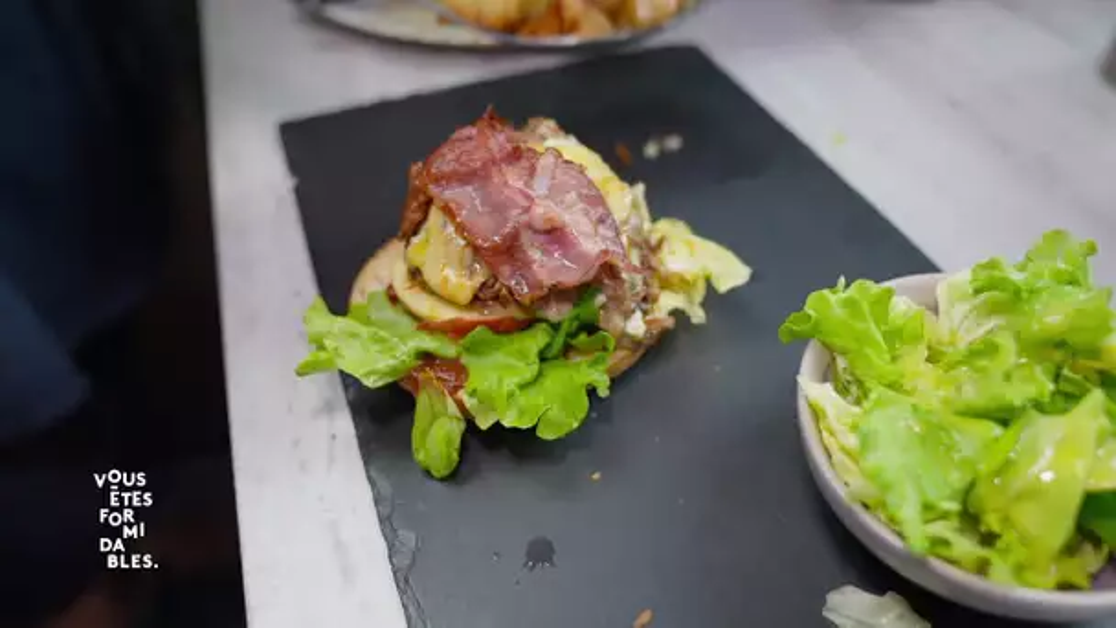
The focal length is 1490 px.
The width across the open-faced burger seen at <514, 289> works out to 0.14 m.
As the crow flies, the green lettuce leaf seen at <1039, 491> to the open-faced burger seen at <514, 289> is 0.19 m.
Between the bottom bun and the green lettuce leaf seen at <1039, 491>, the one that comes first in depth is the green lettuce leaf.
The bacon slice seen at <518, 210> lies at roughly 0.52 m from the camera.
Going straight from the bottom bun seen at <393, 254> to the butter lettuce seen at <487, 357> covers 0.07 m.
